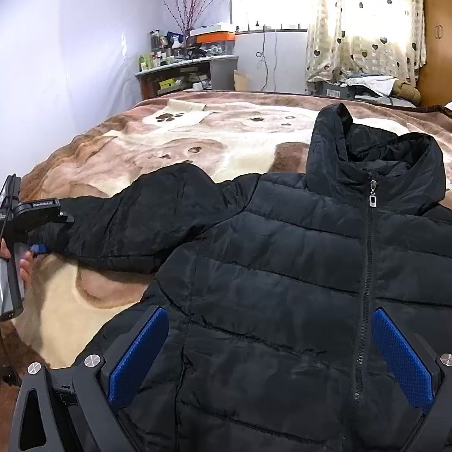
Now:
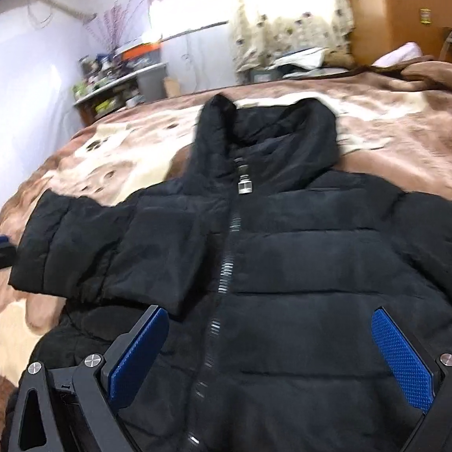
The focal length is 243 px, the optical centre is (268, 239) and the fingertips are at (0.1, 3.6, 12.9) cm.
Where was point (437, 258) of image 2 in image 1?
out of view
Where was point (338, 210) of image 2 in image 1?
[450, 241]
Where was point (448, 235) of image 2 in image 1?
out of view
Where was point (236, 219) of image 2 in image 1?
[372, 229]
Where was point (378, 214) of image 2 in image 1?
out of view
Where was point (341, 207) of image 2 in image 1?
out of view
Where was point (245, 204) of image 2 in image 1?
[378, 217]
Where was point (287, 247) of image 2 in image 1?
[419, 264]
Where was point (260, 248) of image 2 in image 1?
[398, 261]
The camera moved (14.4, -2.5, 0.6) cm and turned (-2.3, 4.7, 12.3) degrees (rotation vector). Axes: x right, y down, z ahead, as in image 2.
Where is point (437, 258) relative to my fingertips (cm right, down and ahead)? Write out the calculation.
Match in image 1: out of view, so can't triangulate
Depth ≈ 20.7 cm
Right of the camera ≈ 17.5 cm
Down from the camera ≈ 2.0 cm
From the fingertips = (right, down, depth) - fingertips = (17.5, 2.0, 20.7) - (0.1, 3.6, 12.9) = (17.4, -1.6, 7.8) cm
Would the fingertips close on that exact spot? no
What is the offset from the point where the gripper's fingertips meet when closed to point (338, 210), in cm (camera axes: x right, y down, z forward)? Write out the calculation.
Match in image 1: (450, 241)
Lens distortion: too large to triangulate
Depth ≈ 28.4 cm
Right of the camera ≈ 8.4 cm
Down from the camera ≈ -3.5 cm
From the fingertips = (right, down, depth) - fingertips = (8.4, -3.5, 28.4) - (0.1, 3.6, 12.9) = (8.3, -7.1, 15.5) cm
Would the fingertips close on that exact spot? no
